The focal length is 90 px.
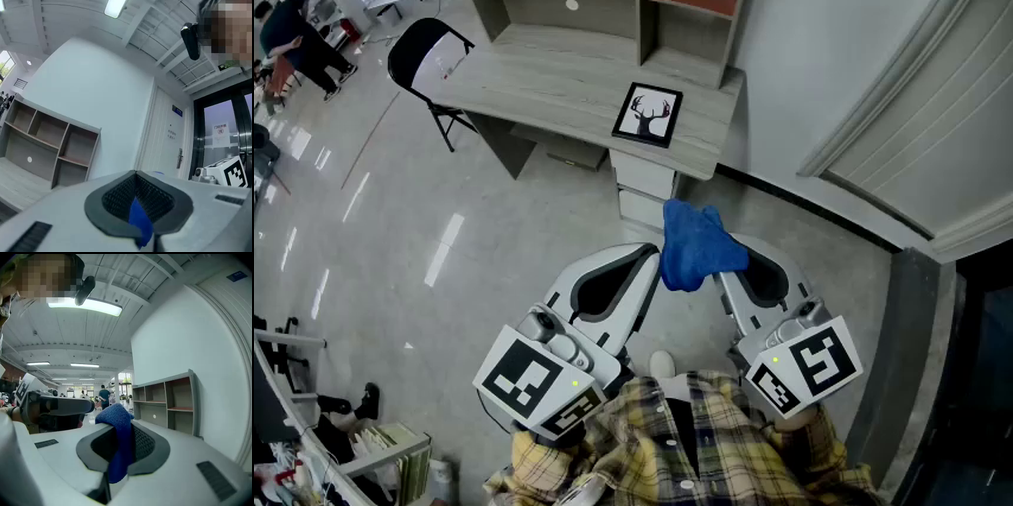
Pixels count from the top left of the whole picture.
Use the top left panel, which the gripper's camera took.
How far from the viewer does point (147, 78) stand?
1.270 m

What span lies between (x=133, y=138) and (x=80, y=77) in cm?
91.3

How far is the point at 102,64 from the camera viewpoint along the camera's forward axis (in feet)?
3.348

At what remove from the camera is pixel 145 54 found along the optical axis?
4.537 feet

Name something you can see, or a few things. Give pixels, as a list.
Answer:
- glass door [230,133]
- cloth [140,220]

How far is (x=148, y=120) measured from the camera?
1.113 metres

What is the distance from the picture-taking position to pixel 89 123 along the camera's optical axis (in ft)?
2.799

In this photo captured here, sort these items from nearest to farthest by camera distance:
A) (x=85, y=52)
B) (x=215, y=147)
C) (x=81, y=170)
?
1. (x=81, y=170)
2. (x=85, y=52)
3. (x=215, y=147)

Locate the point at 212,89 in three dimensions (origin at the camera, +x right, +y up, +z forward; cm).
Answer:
(190.5, 85.9, 139.6)

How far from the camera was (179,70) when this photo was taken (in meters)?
1.494

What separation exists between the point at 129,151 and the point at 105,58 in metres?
1.239

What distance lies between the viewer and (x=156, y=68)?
4.659 feet

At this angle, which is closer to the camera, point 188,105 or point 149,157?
point 149,157

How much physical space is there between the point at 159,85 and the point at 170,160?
123.9 centimetres

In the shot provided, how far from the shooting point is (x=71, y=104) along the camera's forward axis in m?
0.814

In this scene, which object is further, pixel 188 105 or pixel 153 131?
pixel 188 105

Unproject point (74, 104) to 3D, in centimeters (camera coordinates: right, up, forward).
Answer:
(-51.5, 21.1, 82.3)

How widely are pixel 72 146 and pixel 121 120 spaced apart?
0.550 metres
